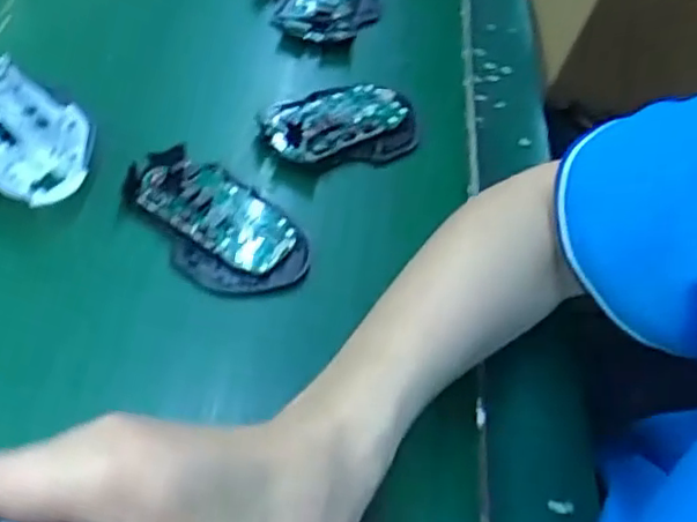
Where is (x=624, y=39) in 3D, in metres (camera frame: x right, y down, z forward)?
(0.333, -0.275, 0.972)

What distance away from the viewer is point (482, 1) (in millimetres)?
623

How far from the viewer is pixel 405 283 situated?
13.27 inches

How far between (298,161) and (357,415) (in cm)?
24.3

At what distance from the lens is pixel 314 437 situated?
0.233 meters

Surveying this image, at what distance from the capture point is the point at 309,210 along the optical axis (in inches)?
17.61

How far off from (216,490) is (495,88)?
0.426 metres

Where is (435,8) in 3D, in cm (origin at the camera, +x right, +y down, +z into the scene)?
(7.6, -23.2, 68.7)

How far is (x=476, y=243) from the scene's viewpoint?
1.211 ft

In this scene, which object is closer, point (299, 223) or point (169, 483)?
point (169, 483)

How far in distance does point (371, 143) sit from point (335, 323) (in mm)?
121

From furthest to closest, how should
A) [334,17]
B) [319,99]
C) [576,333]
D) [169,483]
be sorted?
[334,17] → [319,99] → [576,333] → [169,483]

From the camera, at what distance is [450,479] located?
14.22 inches

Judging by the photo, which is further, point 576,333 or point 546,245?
point 576,333

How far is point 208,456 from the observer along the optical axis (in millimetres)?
203

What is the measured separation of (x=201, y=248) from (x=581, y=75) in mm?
748

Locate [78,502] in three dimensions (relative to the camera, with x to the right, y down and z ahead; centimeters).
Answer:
(-6.8, 6.1, 17.8)

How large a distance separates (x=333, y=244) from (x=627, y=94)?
29.20 inches

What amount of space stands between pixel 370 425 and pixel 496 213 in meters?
0.169

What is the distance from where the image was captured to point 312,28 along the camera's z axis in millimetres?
553

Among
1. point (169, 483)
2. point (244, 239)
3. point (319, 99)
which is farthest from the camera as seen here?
point (319, 99)

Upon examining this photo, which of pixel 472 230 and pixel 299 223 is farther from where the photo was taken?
pixel 299 223

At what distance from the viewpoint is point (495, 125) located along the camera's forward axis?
52.7 centimetres
